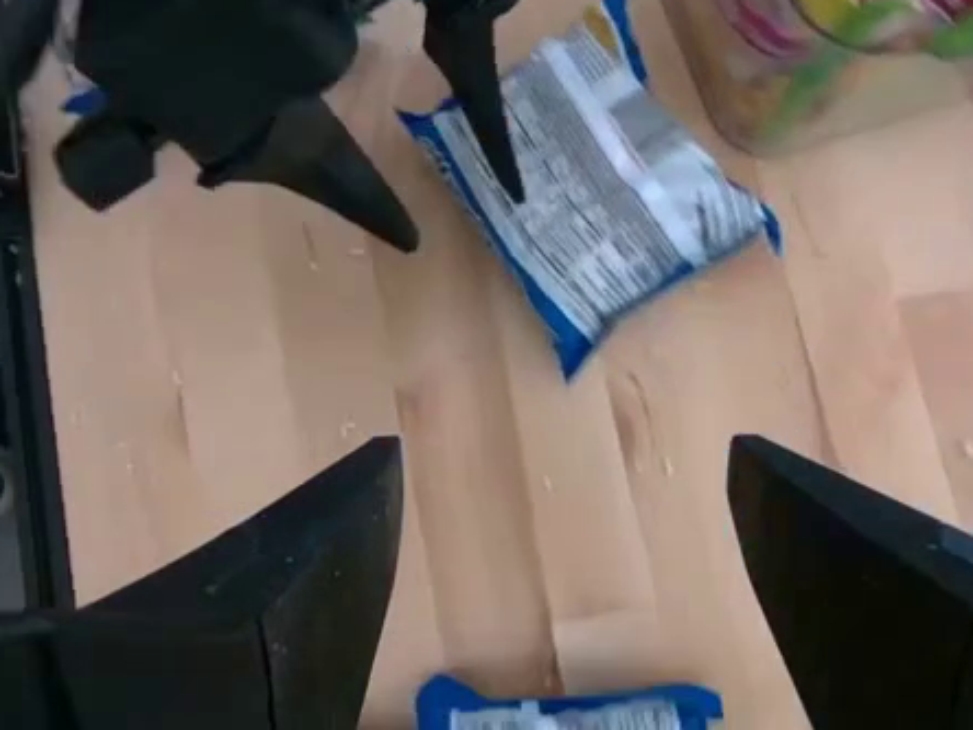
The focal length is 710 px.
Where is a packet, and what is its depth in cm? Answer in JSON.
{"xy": [632, 215], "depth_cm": 29.4}
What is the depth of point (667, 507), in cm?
30.7
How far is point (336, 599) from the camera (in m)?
0.075
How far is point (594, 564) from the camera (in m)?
0.302
